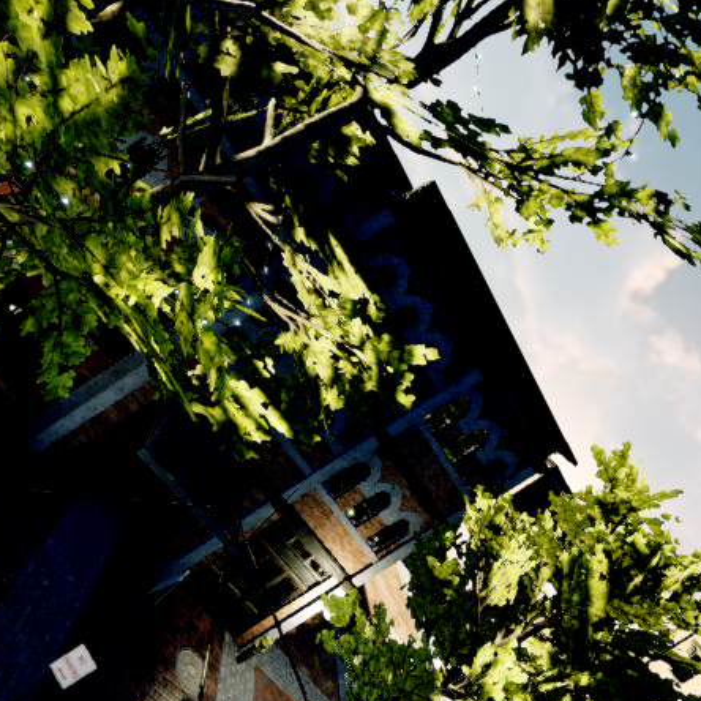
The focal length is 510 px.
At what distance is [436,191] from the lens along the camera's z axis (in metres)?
10.0

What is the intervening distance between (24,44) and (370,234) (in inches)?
266

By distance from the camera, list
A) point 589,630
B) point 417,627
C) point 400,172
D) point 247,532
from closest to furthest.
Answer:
1. point 589,630
2. point 417,627
3. point 400,172
4. point 247,532

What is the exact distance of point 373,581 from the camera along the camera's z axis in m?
28.5

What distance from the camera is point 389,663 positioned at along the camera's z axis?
9017 mm

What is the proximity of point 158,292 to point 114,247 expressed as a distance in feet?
2.39

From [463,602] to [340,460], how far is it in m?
3.97

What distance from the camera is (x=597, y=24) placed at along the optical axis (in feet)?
15.1

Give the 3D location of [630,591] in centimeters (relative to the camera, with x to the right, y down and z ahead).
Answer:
(417, 359, 697)

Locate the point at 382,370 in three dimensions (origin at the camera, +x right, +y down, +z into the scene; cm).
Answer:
(45, 29, 666)

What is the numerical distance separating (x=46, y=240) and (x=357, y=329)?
4.65m

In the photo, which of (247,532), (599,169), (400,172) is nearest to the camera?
(599,169)

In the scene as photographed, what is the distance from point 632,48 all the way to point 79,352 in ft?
18.9

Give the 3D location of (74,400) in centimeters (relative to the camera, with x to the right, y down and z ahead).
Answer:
(-572, 110, 1092)

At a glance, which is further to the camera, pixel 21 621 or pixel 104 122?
pixel 21 621

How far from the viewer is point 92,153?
14.7 ft

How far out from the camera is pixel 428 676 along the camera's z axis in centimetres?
813

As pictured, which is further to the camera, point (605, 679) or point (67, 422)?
point (67, 422)

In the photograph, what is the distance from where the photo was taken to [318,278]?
25.8ft

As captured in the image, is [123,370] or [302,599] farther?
[302,599]

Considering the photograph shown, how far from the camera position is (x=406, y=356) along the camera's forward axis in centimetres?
696

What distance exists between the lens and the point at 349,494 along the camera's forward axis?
1182 centimetres

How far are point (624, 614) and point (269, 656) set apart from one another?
31.9 ft
